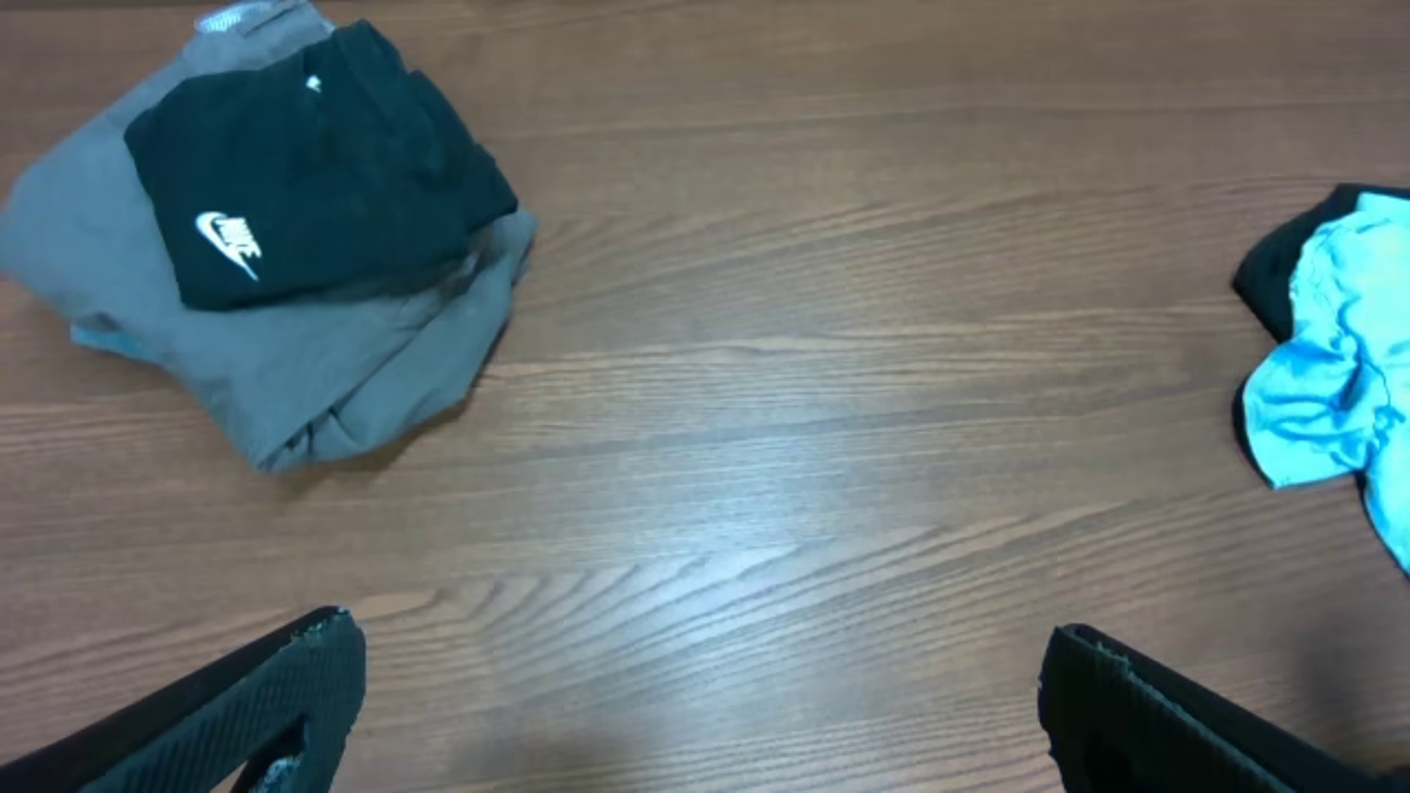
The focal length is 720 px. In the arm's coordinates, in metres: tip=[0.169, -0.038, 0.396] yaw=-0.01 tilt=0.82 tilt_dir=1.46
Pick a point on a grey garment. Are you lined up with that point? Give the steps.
Grey garment: at (320, 373)
Going straight down, the gripper lands at: (635, 664)
Offset right in the picture ≈ -0.201 m
Offset up in the picture ≈ 0.162 m
Picture right, in the arm's axes = (cos(yaw), sin(yaw)) = (cos(-0.01), sin(-0.01)) = (1.000, -0.010)
Picture up, in the arm's axes = (-sin(yaw), cos(yaw)) = (0.010, 1.000)
Move = offset right × picture right + offset up × picture up = -0.201 × (1.000, -0.010) + 0.162 × (0.010, 1.000) = (-0.199, 0.164) m
Goal = tip + move = (0.169, -0.038) + (-0.199, 0.164) = (-0.030, 0.126) m
Distance to move = √((-0.199)² + 0.164²) = 0.258 m
Lined up (within 0.02 m)? 0.258 ≥ 0.02, so no
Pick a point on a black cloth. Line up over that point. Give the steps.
Black cloth: at (324, 183)
Going straight down, the gripper lands at: (635, 664)
Offset right in the picture ≈ -0.203 m
Offset up in the picture ≈ 0.268 m
Picture right, in the arm's axes = (cos(yaw), sin(yaw)) = (cos(-0.01), sin(-0.01)) = (1.000, -0.010)
Picture up, in the arm's axes = (-sin(yaw), cos(yaw)) = (0.010, 1.000)
Move = offset right × picture right + offset up × picture up = -0.203 × (1.000, -0.010) + 0.268 × (0.010, 1.000) = (-0.200, 0.270) m
Goal = tip + move = (0.169, -0.038) + (-0.200, 0.270) = (-0.031, 0.232) m
Distance to move = √((-0.200)² + 0.270²) = 0.336 m
Lined up before moving (within 0.02 m)? 0.336 ≥ 0.02, so no
